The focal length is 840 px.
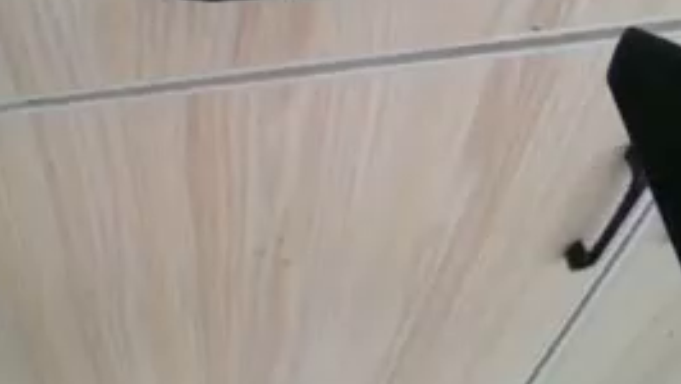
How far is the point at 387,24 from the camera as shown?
380mm

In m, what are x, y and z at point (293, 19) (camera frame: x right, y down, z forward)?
(-0.021, -0.074, 0.355)

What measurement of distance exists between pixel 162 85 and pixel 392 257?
291mm

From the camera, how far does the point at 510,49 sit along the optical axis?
0.432 m

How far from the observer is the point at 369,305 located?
692mm

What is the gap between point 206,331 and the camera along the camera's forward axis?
25.49 inches

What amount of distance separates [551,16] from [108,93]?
0.216m

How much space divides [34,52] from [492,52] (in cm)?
22.5

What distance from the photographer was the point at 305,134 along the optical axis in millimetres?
443

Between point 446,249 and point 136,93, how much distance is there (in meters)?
0.325

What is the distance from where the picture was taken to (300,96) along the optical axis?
410 millimetres

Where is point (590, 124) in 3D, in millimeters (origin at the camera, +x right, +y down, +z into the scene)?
(148, -42, 529)

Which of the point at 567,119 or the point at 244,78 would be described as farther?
the point at 567,119

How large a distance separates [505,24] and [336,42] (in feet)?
0.283

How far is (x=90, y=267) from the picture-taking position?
508 millimetres

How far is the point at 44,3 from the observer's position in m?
0.304

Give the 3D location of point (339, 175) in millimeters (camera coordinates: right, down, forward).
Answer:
(-2, -10, 491)

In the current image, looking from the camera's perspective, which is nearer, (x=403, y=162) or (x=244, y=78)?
(x=244, y=78)

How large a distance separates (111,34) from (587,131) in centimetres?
32.1

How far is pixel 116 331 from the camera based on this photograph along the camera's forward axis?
0.603 m
